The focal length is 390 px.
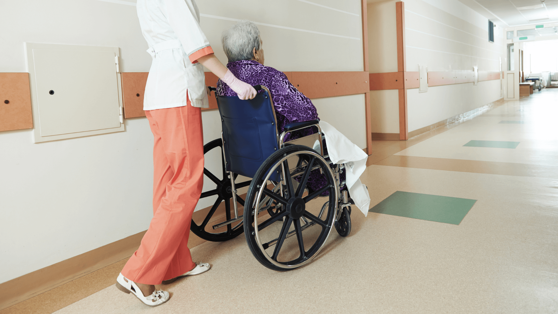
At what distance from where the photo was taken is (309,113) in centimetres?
186

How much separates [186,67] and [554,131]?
563cm

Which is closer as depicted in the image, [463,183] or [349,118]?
[463,183]

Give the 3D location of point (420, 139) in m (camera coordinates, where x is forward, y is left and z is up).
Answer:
(5.54, -2.03, 0.26)

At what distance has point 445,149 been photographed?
4.56 m

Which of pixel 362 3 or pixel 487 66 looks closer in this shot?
pixel 362 3

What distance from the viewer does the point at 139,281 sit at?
151 centimetres

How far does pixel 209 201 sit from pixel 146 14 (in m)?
1.26

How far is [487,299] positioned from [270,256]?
935 mm

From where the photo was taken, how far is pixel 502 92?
12805 mm

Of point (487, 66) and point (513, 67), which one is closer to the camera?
point (487, 66)

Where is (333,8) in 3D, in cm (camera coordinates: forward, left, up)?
(374, -53, 144)

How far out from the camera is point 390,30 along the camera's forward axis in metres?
5.29

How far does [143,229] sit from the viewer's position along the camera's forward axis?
83.3 inches

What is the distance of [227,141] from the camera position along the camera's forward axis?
1.93 m

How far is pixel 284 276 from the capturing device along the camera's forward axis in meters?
1.72

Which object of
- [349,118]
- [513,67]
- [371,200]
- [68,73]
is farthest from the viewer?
[513,67]

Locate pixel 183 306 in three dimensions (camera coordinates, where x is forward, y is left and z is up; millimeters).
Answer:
(1537, 382, -594)

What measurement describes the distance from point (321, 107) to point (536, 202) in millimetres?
1816

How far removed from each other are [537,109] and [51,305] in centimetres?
1009

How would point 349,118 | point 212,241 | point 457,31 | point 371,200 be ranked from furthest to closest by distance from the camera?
point 457,31 > point 349,118 > point 371,200 > point 212,241

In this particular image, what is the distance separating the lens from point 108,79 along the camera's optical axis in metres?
1.90

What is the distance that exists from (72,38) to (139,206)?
35.1 inches
